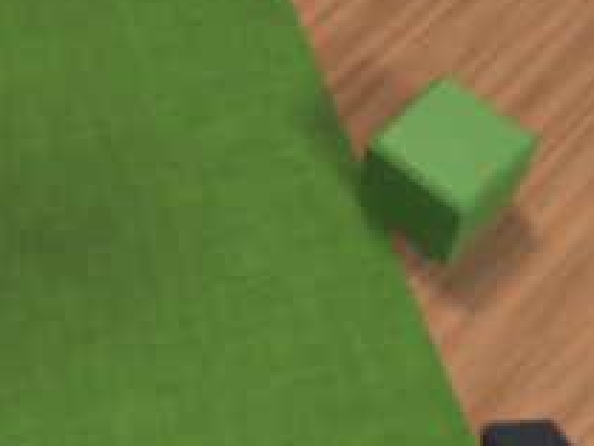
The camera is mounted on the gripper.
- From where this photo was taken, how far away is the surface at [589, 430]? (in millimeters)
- The depth is 225 mm.
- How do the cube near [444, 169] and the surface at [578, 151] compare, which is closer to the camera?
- It looks like the cube near [444, 169] is nearer.
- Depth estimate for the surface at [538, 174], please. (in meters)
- Depth: 0.254 m.
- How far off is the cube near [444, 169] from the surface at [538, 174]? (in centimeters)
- 3.9 cm or so.
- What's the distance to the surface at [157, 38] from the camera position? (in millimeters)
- 268 mm.
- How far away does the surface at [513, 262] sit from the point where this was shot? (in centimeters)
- About 24.3 cm from the camera.
